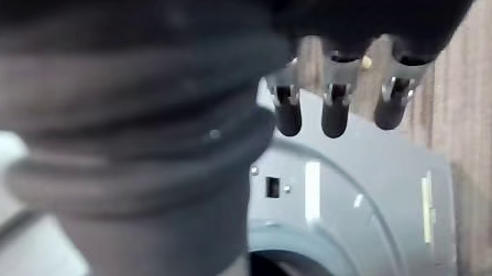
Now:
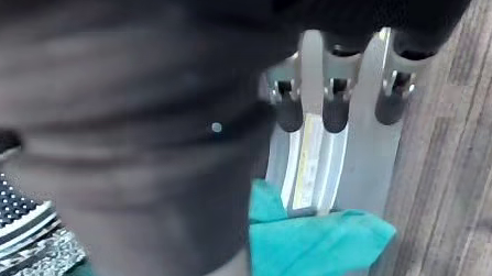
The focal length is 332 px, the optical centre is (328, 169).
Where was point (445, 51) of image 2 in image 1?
[481, 224]
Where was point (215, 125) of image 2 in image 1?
on the gripper
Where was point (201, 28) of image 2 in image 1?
on the gripper
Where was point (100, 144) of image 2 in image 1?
on the gripper
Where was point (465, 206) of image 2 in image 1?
out of view
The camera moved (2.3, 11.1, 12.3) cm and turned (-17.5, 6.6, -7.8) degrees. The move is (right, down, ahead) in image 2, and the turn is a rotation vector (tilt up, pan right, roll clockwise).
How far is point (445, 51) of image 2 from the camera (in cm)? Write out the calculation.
Same point in image 1: (481, 224)
Lens distortion: small
With the camera's turn undone = (481, 224) rotated by (17.5, -6.6, 7.8) degrees = (434, 139)
Disparity in y = 139 - 51 = 88 px
Pixels from centre = 139 - 169 = -30 px
Depth = (focal length · move down - pixels from centre · move ahead) / disparity = (332 · 11.1 - (-30) · 12.3) / 88 = (3685.2 - (-369)) / 88 = 4054.2 / 88 = 46.1 cm
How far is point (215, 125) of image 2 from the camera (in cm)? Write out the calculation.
Same point in image 1: it moves with the camera, so can't triangulate
Estimated depth ≈ 5.3 cm
